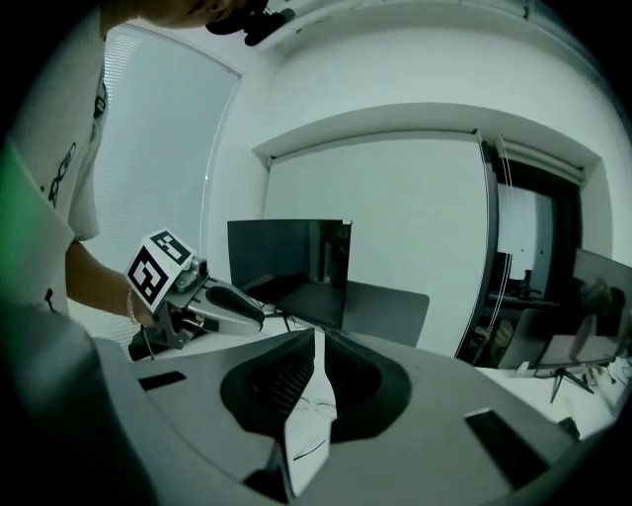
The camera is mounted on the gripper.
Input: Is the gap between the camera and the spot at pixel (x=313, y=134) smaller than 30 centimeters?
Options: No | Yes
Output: No
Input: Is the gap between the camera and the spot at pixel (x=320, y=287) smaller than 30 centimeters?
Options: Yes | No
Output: No
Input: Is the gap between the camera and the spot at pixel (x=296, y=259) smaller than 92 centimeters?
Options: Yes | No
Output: Yes
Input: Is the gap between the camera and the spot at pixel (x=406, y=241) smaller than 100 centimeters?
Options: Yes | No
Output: Yes
